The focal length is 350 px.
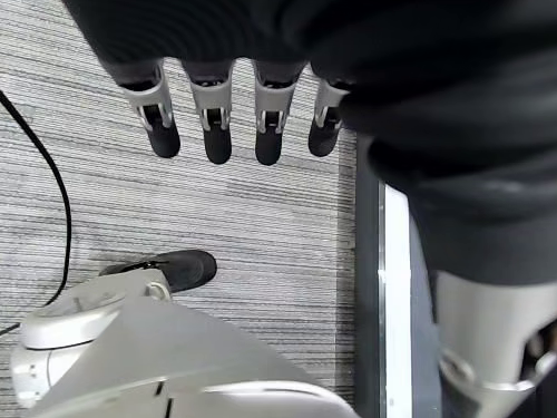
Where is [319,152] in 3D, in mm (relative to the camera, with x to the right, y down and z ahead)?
(21, -29, 183)

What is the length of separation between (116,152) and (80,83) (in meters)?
0.13

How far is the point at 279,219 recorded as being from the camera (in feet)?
2.19

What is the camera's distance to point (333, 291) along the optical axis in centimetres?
68.1

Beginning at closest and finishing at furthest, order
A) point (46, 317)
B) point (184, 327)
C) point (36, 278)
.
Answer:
point (184, 327)
point (46, 317)
point (36, 278)

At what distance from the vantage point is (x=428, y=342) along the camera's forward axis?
543 millimetres

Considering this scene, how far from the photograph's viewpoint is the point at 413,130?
0.158 ft

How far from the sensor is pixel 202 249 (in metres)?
0.60

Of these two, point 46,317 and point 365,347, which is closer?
point 46,317

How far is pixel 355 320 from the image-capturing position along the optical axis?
650 millimetres

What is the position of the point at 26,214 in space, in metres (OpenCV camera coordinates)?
(-0.385, 0.009, 0.522)

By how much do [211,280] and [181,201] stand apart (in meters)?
0.15

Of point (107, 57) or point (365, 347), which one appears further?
point (365, 347)

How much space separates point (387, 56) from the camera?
4.8 centimetres

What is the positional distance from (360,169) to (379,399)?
0.41 meters

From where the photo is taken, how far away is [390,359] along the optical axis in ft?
1.73

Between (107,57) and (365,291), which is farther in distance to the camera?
(365,291)

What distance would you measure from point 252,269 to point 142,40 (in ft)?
1.88

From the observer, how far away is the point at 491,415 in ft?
0.21

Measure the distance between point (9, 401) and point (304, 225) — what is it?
1.789 ft

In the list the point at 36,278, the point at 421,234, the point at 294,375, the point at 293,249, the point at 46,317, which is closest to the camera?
the point at 421,234

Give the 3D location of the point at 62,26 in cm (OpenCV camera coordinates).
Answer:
(-35.9, -30.3, 59.5)

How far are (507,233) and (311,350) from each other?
0.65m
